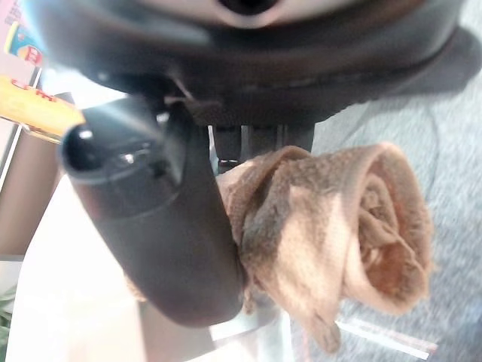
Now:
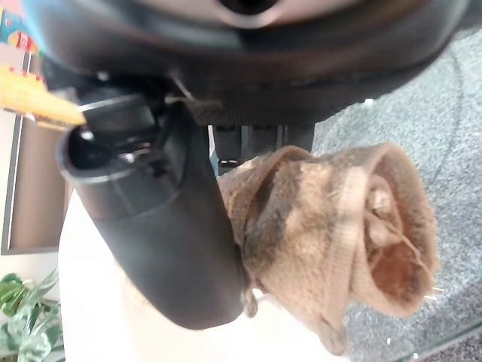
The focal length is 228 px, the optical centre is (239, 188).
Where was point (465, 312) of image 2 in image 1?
out of view
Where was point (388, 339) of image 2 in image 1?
out of view
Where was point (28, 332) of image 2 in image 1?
out of view
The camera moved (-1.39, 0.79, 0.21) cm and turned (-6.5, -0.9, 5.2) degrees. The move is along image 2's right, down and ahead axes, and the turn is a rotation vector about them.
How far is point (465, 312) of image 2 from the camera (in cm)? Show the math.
In image 1: out of view, so can't triangulate
Estimated depth ≈ 33.7 cm
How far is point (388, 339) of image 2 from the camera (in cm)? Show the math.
In image 1: out of view, so can't triangulate
Estimated depth ≈ 40.3 cm
